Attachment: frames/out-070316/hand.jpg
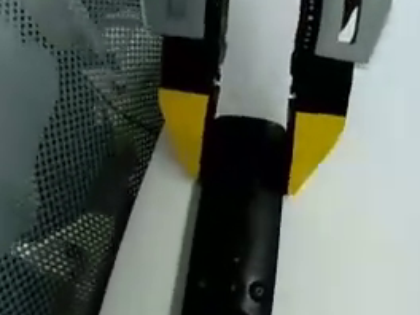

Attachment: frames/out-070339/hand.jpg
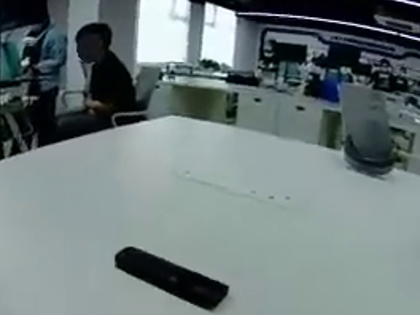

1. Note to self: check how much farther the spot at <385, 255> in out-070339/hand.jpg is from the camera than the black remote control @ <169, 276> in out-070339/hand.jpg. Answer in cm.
The spot at <385, 255> in out-070339/hand.jpg sits deeper in the scene than the black remote control @ <169, 276> in out-070339/hand.jpg, by 10.0 centimeters.
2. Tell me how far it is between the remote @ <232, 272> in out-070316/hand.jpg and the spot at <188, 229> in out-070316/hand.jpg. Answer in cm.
Going straight from the remote @ <232, 272> in out-070316/hand.jpg to the spot at <188, 229> in out-070316/hand.jpg covers 3.6 centimeters.
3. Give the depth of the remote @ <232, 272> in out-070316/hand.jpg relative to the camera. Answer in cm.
The image puts the remote @ <232, 272> in out-070316/hand.jpg at a depth of 12.7 centimeters.
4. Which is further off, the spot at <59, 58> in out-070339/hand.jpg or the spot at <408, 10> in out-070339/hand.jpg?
Of the spot at <59, 58> in out-070339/hand.jpg and the spot at <408, 10> in out-070339/hand.jpg, the one with the larger depth is the spot at <408, 10> in out-070339/hand.jpg.
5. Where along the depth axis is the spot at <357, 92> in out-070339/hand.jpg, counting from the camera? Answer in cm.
The spot at <357, 92> in out-070339/hand.jpg has a depth from the camera of 155.9 centimeters.
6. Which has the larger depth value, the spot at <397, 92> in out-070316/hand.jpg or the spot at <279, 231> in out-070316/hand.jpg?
Out of the spot at <397, 92> in out-070316/hand.jpg and the spot at <279, 231> in out-070316/hand.jpg, the one further from the camera is the spot at <397, 92> in out-070316/hand.jpg.
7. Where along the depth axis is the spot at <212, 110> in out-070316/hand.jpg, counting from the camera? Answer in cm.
The spot at <212, 110> in out-070316/hand.jpg is at a depth of 14.2 centimeters.
